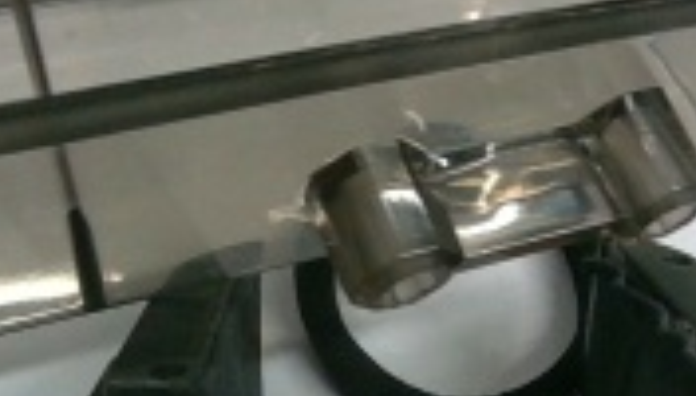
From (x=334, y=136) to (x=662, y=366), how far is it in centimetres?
3.8

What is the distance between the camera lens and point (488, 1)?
6.09 inches

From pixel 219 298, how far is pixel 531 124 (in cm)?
3.3

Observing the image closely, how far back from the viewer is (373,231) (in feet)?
0.241

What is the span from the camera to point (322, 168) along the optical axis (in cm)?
7.4

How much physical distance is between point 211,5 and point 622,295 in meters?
0.087

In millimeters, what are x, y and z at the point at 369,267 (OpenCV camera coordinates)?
(2, 6, 74)

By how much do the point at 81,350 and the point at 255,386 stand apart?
0.027 m

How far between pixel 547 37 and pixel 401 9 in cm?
8.3

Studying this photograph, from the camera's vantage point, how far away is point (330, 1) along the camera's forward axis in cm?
14.9

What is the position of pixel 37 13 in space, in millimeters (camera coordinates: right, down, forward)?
(-49, -29, 139)

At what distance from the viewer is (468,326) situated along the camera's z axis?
0.119 metres

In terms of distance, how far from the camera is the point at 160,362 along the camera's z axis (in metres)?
0.072

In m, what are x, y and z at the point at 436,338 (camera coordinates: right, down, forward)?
(0.012, 0.020, 0.118)

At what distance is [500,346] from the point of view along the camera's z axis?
0.118 meters

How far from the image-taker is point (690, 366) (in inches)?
2.97

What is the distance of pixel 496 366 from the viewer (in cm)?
11.6
